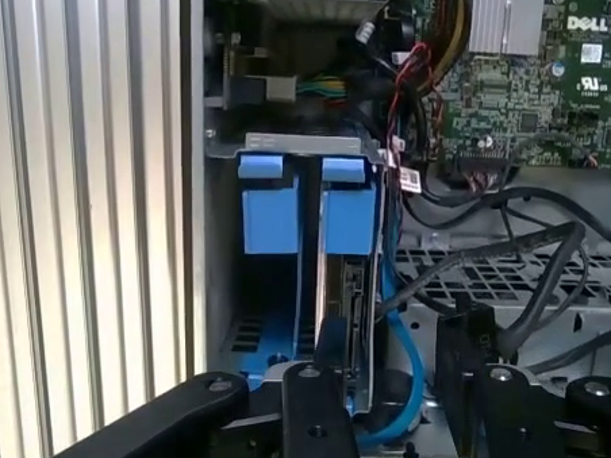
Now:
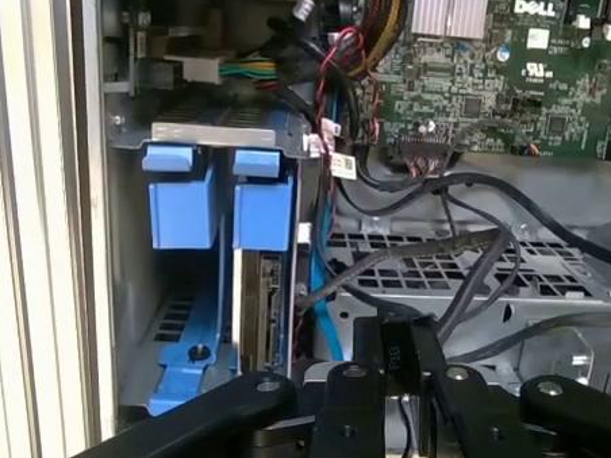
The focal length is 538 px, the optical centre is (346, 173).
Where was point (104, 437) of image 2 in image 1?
hidden
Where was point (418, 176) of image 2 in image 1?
[478, 191]
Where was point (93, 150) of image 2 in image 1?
[196, 159]
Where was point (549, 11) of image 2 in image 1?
[602, 26]
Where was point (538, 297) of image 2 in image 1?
[608, 307]
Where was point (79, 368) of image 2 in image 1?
[146, 386]
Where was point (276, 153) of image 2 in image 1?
[361, 160]
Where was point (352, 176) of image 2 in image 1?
[417, 190]
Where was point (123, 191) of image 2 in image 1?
[211, 201]
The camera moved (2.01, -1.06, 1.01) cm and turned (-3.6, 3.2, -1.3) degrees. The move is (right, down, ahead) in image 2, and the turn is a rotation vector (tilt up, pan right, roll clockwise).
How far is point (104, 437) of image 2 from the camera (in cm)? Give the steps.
Same point in image 1: hidden, so can't triangulate
Depth by eye ≈ 20.7 cm
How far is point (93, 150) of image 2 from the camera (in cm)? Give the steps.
Same point in image 1: (196, 159)
Lens distortion: small
Without the rotation = (196, 159) rotated by (3.6, -3.2, 1.3) degrees = (163, 121)
Disparity in x = 163 - 93 = 70 px
Pixels from centre = 163 - 346 = -183 px
Depth = (focal length · move right - pixels from centre · move ahead) / disparity = (538 · 2.01 - (-183) · 1.01) / 70 = (1081.38 - (-184.83)) / 70 = 1266.21 / 70 = 18.1 cm
